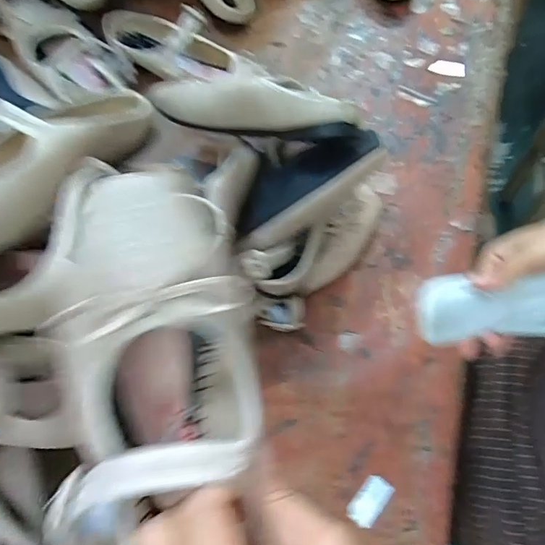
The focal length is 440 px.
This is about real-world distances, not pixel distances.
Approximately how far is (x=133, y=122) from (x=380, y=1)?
1.381ft

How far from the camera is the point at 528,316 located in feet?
1.125

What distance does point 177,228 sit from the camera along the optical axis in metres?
0.218

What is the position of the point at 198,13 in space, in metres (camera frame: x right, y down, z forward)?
(-0.077, -0.306, 0.551)

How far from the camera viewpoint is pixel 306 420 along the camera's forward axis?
415 mm

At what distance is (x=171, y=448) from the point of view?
18.3cm

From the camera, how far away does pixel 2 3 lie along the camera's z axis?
1.993ft

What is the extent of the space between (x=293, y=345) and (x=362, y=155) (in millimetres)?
196

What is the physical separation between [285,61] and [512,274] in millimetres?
403

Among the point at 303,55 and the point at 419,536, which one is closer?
the point at 419,536

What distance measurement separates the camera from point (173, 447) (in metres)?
0.183

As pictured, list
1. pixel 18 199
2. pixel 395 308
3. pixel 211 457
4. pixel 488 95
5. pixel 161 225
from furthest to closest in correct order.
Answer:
pixel 488 95
pixel 395 308
pixel 18 199
pixel 161 225
pixel 211 457

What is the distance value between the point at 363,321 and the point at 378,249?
0.082 metres

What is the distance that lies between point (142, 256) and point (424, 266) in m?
0.324

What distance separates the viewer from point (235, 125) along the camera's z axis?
411 millimetres

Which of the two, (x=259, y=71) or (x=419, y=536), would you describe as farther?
(x=259, y=71)

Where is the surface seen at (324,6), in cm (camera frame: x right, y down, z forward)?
(8.0, -36.7, 60.8)

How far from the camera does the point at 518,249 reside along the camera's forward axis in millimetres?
334

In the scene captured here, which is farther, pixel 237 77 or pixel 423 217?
pixel 237 77

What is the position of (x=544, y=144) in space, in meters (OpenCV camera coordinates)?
(0.668, -0.314, 0.960)

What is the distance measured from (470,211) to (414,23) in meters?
0.290

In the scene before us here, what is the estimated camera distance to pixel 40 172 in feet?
1.057

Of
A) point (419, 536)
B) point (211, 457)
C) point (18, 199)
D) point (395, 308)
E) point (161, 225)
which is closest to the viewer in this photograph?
point (211, 457)
